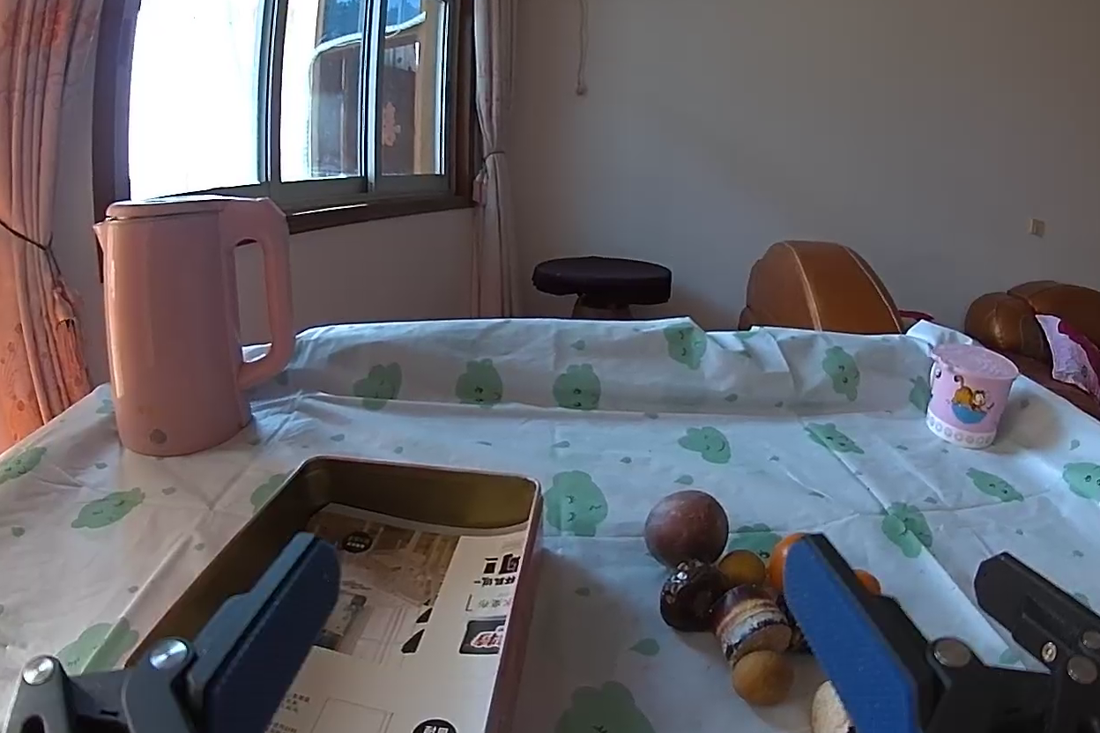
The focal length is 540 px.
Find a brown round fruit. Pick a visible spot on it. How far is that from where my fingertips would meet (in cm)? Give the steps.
Where the fingertips would meet: pixel (558, 525), depth: about 13.1 cm
Brown round fruit: pixel (685, 528), depth: about 27.2 cm
Forward = object depth - fingertip depth = 27.2 - 13.1 = 14.1 cm
Right of the fingertips: about 6.6 cm
Down from the fingertips: about 4.1 cm
Straight-line distance = sqrt(forward^2 + right^2 + down^2) = sqrt(14.1^2 + 6.6^2 + 4.1^2) = 16.1 cm
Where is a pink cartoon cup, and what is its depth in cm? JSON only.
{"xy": [973, 381], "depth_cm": 40.9}
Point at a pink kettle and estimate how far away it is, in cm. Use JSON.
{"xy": [180, 376], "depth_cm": 37.2}
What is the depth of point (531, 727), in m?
0.193
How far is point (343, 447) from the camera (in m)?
0.413
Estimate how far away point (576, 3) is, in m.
2.218
